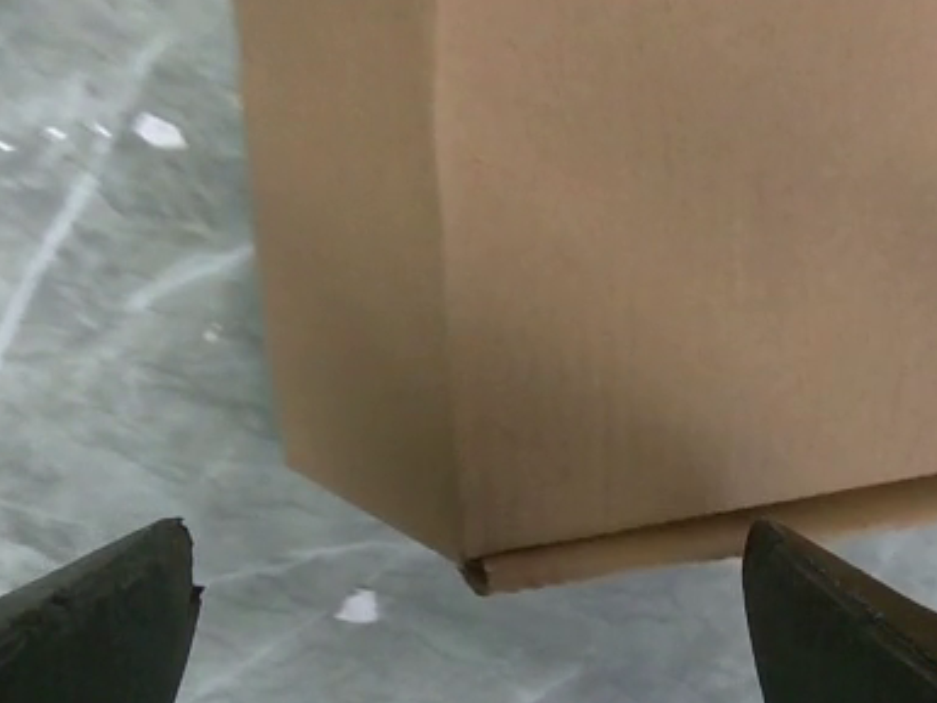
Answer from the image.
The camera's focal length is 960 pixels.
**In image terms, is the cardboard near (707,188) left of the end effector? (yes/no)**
no

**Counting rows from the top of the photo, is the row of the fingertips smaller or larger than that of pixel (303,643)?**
smaller

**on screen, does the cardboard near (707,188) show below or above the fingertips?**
above

